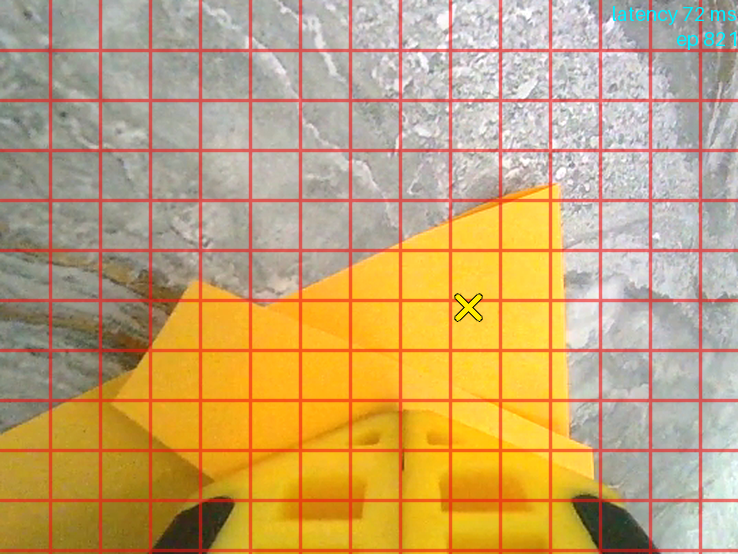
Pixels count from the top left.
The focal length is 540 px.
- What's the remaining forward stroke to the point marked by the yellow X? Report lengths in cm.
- 1.2 cm
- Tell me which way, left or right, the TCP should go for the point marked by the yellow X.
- Right
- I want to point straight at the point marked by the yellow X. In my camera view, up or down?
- Up
